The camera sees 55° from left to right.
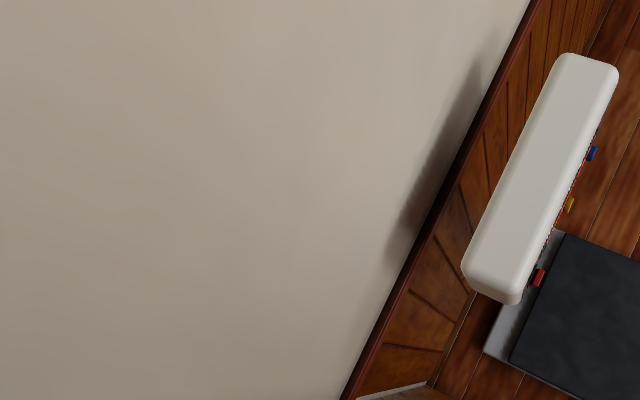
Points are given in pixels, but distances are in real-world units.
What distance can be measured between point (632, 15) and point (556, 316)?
849 millimetres

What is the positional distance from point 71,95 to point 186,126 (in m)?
0.067

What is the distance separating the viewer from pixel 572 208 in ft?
5.177

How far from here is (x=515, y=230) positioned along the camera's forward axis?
55.7 centimetres

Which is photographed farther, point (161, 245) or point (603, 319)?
point (603, 319)

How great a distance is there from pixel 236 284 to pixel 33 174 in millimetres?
185

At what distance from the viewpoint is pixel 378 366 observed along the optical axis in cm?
87.4

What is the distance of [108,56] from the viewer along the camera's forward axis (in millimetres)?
213

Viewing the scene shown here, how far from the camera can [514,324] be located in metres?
1.512

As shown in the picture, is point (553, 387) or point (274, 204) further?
point (553, 387)

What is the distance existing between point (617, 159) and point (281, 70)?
1483 millimetres

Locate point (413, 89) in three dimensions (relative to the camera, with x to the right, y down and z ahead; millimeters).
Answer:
(80, -95, 525)

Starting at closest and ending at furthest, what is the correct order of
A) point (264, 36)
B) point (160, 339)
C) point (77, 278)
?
point (77, 278)
point (264, 36)
point (160, 339)

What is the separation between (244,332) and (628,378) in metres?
1.272

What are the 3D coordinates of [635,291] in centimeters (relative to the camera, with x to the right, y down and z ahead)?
(73.7, 21.4, 142.9)

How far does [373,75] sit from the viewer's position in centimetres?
43.3

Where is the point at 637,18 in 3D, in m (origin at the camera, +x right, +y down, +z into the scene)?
(0.856, -0.489, 1.650)

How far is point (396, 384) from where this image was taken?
109.9 cm

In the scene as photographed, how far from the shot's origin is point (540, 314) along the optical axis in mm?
1476

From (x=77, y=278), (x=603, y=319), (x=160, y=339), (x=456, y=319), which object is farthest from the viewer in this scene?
(x=456, y=319)

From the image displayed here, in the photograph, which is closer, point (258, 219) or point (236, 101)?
point (236, 101)

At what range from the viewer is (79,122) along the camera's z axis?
0.213m

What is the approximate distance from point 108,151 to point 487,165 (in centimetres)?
86.7
